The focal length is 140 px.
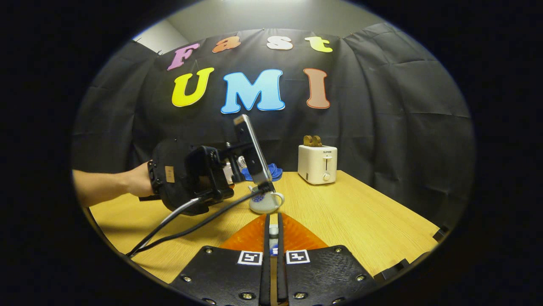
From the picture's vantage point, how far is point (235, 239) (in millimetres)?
85

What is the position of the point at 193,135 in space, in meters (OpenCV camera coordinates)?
(-0.461, -0.138, 0.691)

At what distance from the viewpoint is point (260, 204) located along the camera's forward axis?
30.6 centimetres

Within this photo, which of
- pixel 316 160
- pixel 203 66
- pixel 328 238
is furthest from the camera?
pixel 203 66

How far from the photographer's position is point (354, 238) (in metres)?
0.18

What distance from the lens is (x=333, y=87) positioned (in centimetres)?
68.5

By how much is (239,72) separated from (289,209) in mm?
830

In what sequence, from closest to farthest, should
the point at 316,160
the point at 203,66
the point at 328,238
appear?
the point at 328,238, the point at 316,160, the point at 203,66

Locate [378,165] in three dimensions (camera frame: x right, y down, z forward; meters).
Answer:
(0.612, 0.058, 0.599)

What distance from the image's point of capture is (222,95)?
0.66 metres

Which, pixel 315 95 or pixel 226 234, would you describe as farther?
pixel 315 95

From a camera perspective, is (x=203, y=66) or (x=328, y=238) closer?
(x=328, y=238)

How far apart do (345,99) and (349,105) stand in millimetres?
52

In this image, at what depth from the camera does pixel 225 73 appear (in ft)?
2.09

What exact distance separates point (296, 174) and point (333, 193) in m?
0.29

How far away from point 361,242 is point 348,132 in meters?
0.71

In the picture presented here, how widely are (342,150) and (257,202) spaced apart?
0.65 meters

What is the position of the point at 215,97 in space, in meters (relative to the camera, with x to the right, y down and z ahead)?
(-0.322, -0.378, 0.656)

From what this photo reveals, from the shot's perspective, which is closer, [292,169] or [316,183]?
[316,183]

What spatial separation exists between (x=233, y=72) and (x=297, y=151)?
2.180ft

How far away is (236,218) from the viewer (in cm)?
28.3

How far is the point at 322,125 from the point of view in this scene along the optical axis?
2.366 ft

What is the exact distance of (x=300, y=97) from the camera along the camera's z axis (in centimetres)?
68.5
